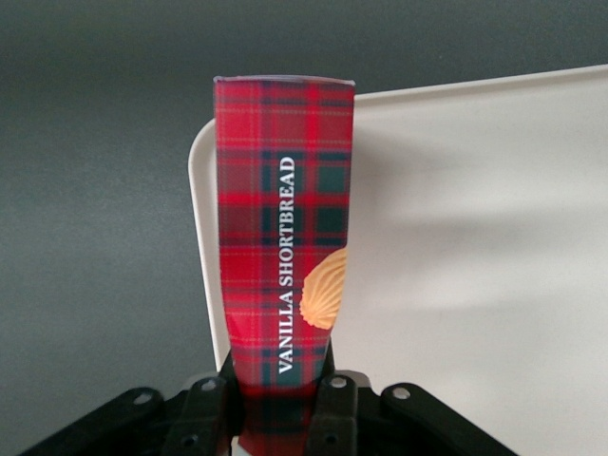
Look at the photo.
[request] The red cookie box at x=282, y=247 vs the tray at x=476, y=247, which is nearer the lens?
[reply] red cookie box
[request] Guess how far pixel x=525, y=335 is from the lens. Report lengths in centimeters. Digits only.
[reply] 24.2
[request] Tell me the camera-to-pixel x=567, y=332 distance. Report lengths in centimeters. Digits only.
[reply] 24.1
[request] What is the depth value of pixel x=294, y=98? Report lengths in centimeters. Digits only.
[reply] 10.4
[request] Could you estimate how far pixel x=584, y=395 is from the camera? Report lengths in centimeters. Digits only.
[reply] 24.4
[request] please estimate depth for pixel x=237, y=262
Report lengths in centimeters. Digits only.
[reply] 11.8
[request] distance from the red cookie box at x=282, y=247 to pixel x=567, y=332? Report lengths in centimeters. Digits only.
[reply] 22.6
